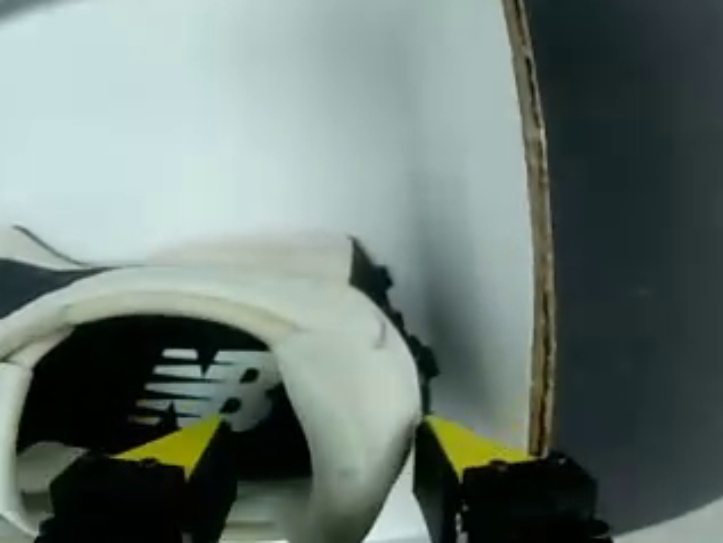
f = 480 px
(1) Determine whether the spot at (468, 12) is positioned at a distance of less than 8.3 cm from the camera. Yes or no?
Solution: no
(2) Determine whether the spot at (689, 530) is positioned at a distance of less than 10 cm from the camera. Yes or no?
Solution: no
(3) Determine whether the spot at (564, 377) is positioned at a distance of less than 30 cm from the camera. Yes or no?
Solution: yes
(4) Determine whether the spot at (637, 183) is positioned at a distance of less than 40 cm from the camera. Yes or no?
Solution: yes
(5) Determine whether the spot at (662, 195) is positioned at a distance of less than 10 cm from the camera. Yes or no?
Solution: no
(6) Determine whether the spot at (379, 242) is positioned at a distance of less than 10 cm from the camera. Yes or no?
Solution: no
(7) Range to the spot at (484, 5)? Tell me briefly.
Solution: 10.6 cm, roughly.
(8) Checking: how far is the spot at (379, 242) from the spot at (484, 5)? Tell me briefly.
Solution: Close to 10.8 cm.
